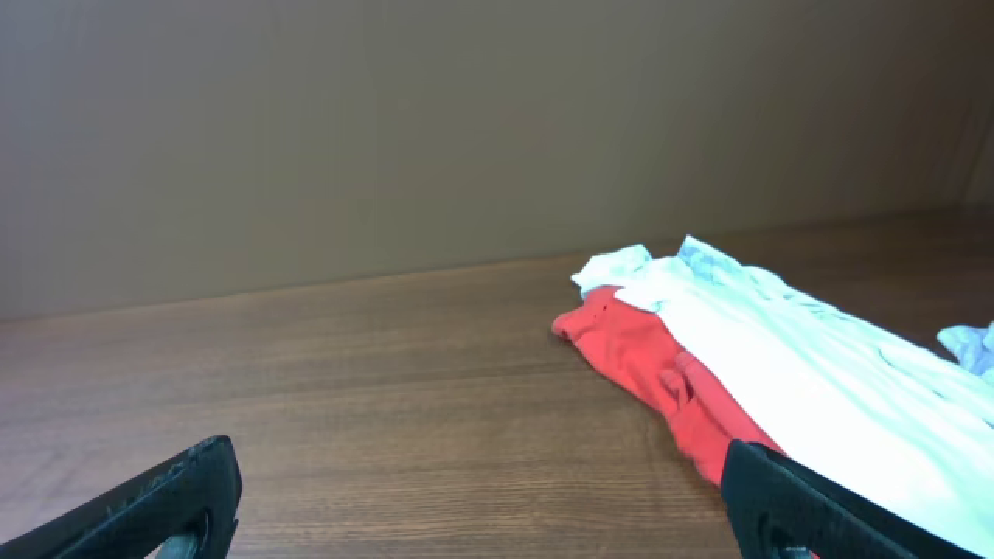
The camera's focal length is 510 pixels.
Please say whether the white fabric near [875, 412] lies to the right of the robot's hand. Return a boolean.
True
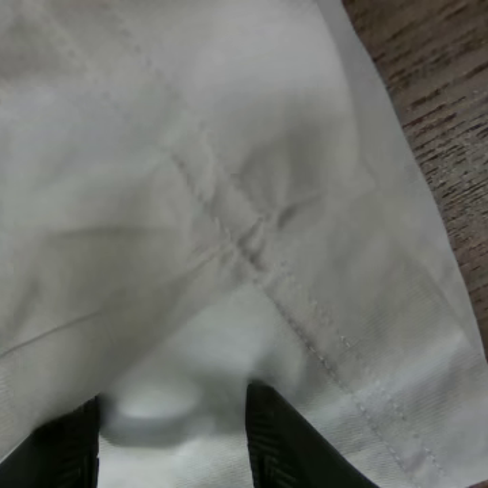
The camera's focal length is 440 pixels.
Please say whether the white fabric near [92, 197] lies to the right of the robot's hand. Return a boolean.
False
